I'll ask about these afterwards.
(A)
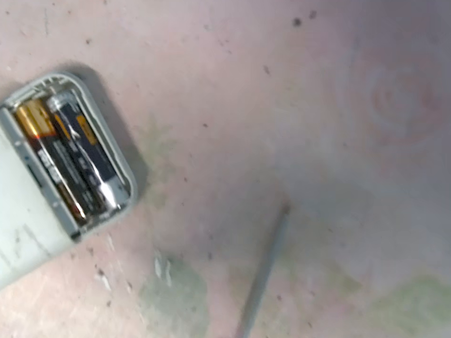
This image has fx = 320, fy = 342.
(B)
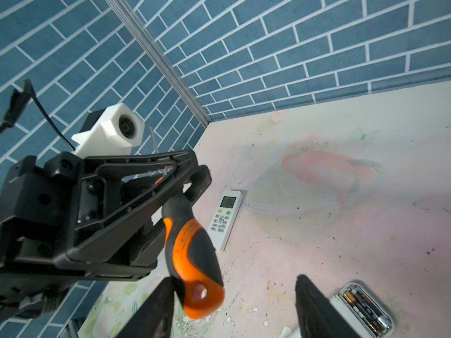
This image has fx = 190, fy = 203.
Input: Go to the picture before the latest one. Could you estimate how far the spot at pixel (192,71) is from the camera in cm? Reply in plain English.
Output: I'd estimate 13.0 centimetres.
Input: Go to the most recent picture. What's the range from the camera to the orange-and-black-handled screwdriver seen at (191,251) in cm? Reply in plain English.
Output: The orange-and-black-handled screwdriver seen at (191,251) sits about 9.2 centimetres away.
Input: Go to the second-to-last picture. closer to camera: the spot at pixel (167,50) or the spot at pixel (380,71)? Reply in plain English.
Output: Looks like the spot at pixel (167,50).
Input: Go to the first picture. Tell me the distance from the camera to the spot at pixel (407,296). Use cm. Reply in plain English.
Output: I'd estimate 16.8 centimetres.
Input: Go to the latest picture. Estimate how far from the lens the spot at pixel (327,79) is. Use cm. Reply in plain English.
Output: Its depth is about 46.7 centimetres.
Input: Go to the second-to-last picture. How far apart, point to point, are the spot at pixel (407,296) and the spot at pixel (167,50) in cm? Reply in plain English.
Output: About 15.2 centimetres.
